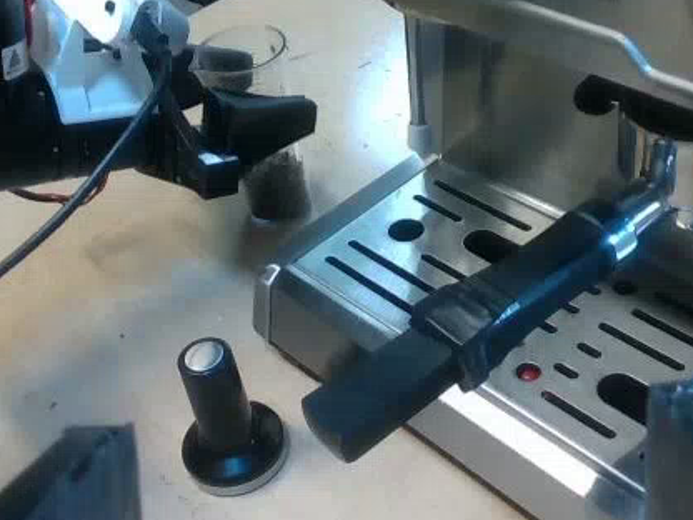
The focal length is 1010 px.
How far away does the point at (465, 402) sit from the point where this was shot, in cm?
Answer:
44 centimetres
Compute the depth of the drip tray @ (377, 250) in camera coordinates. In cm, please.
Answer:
51 centimetres
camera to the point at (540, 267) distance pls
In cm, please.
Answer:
33 centimetres
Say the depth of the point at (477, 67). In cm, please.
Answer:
50 centimetres
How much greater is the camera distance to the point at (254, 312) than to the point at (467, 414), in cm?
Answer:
10 centimetres
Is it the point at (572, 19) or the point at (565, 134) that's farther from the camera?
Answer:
The point at (565, 134)
